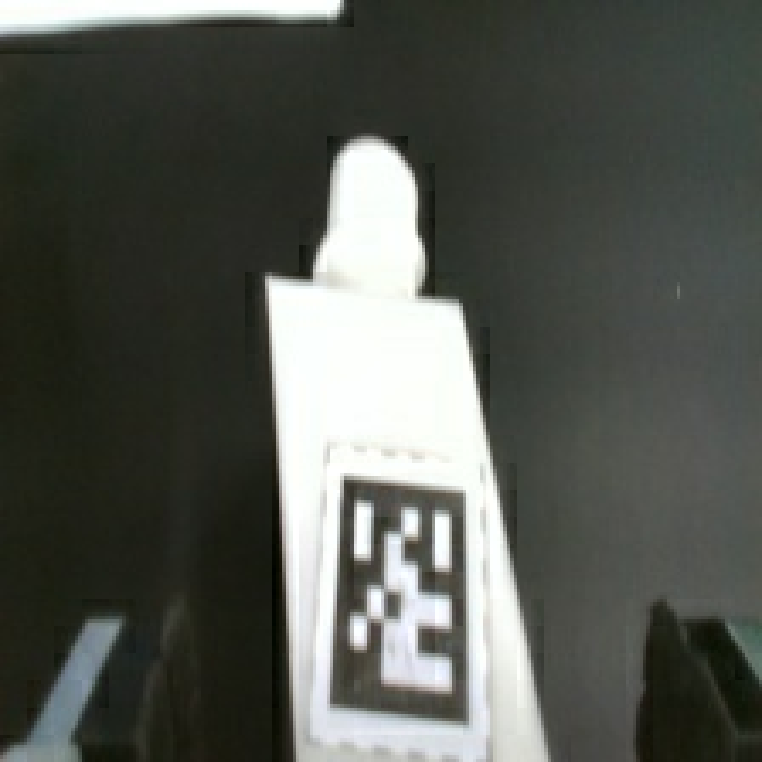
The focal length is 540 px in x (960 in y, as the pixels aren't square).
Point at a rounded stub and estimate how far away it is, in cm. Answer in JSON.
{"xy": [372, 243], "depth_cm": 11.1}
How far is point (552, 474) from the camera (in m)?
0.127
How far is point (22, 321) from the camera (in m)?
0.132
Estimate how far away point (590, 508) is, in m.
0.124
